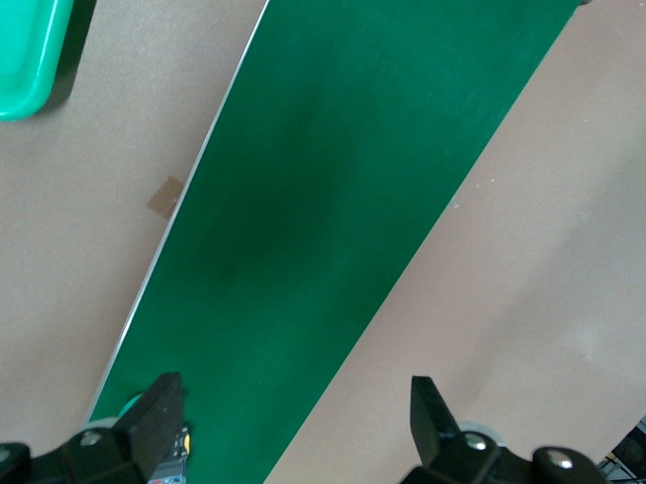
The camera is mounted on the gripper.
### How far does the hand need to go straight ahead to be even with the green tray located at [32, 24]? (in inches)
3 in.

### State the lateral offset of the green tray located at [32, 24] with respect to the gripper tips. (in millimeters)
Left by 150 mm.

